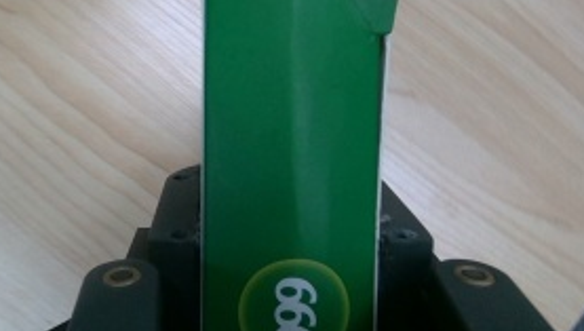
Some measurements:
Where in the image can you see the box?
292,188
Can you tell me which is farther away, the spot at 300,190 or the spot at 129,213? Answer in a sentence.
The spot at 129,213 is further.
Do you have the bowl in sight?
no
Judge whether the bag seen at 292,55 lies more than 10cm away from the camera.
I can't see the bag here.
Check if the spot at 348,161 is closer to camera than the spot at 559,70.
yes
